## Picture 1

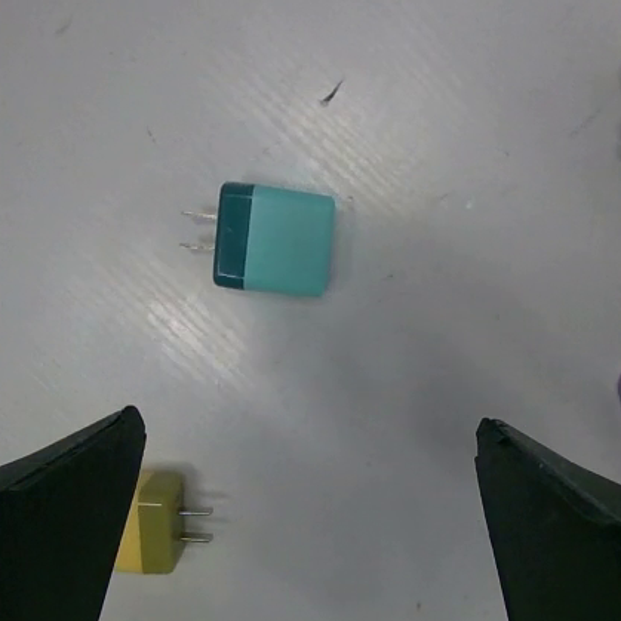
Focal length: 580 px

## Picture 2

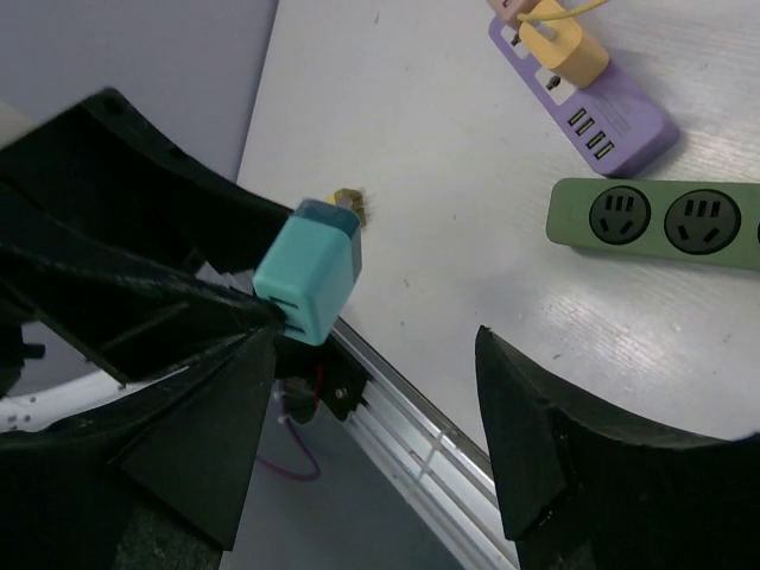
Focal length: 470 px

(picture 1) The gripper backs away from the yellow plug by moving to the right.
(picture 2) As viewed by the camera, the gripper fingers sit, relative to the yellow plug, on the left.
